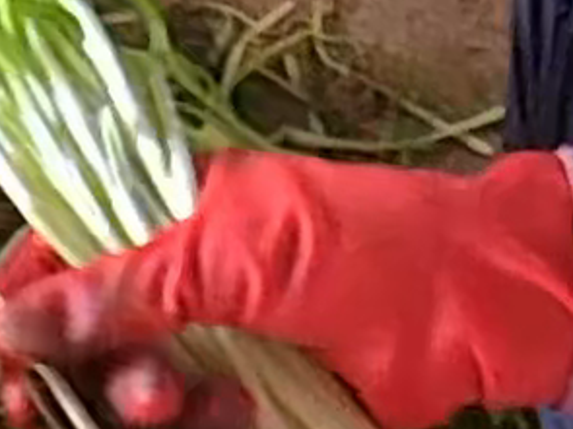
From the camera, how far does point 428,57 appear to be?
985 millimetres

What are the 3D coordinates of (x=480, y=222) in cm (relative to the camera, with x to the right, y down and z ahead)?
(4.4, 0.2, 33.4)

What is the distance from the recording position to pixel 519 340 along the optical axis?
338 millimetres

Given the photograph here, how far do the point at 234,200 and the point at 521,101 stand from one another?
0.455 feet

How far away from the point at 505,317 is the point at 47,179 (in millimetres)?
121

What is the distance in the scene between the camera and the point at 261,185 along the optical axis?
1.152 feet

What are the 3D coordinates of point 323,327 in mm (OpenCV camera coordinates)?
(9, 26, 337)

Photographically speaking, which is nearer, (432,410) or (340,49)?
(432,410)

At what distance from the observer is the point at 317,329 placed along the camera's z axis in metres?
0.34

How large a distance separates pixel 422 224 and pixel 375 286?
1.8cm

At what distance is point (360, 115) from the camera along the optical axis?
3.121 feet

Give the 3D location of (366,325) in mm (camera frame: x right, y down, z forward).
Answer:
(18, 25, 336)

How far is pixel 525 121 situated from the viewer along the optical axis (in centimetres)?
44.7

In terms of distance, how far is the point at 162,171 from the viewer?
0.37m

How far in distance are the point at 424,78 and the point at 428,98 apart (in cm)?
1.6

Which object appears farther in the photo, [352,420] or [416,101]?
[416,101]

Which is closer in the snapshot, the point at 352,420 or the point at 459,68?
the point at 352,420

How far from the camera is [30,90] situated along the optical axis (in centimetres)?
38.3

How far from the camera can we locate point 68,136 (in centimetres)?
37.3

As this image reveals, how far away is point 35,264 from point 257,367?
0.06 metres

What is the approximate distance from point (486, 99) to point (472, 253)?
641 millimetres
